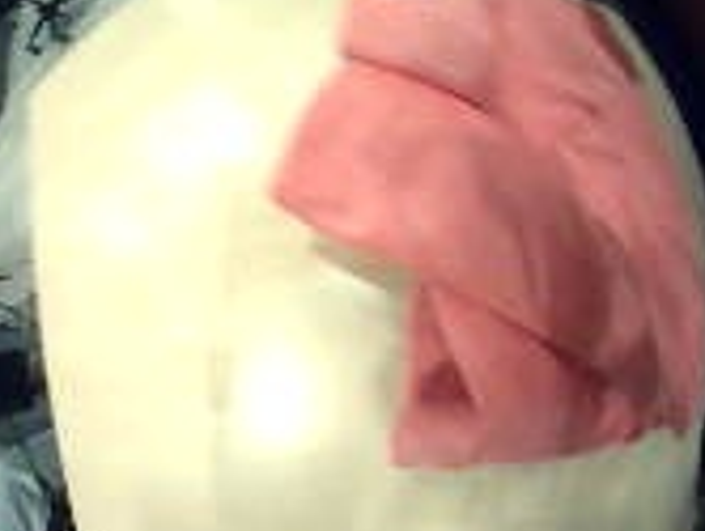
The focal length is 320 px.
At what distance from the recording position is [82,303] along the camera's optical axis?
22.6 centimetres

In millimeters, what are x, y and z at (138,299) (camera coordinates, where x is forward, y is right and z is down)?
(219, -168, 22)

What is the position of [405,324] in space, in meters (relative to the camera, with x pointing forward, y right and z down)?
(0.199, 0.032, 0.033)

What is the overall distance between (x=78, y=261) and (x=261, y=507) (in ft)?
0.94

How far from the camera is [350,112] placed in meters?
0.14

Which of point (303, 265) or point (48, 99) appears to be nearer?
point (303, 265)

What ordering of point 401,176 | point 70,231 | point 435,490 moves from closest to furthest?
point 401,176 < point 435,490 < point 70,231

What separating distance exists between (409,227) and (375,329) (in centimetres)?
8.0

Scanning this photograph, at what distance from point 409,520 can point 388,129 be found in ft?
0.70

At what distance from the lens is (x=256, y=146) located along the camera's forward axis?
22.3 centimetres

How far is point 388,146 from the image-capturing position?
0.14 meters

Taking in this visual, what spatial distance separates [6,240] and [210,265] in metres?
2.25

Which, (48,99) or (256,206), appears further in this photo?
(48,99)

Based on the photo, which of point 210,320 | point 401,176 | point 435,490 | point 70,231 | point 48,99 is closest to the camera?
point 401,176

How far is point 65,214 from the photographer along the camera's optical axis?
0.794 ft

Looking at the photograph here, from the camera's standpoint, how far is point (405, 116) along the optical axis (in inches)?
5.27

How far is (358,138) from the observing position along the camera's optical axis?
136 mm

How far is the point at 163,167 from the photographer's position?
23.1 centimetres

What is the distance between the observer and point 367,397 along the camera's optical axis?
195 mm

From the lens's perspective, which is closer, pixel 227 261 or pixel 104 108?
pixel 227 261

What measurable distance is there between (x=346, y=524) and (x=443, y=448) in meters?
0.11

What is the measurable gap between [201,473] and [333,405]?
0.397ft

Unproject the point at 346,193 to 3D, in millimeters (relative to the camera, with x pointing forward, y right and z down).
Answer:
(140, -1, -29)
